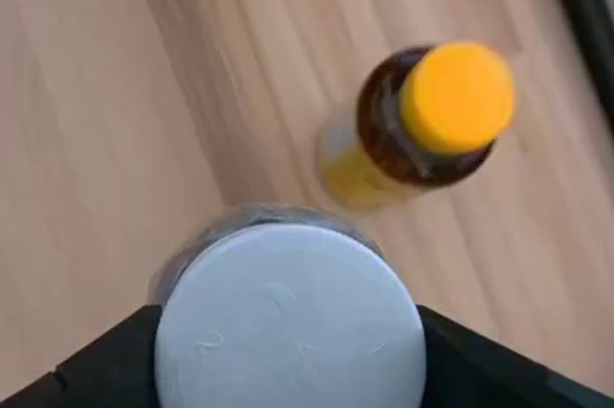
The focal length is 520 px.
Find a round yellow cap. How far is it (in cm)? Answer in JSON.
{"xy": [458, 94], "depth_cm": 21.8}
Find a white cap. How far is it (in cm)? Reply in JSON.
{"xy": [288, 355], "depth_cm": 8.7}
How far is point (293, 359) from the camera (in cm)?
8.7
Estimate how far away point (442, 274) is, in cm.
35.3
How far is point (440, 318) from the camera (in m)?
0.099
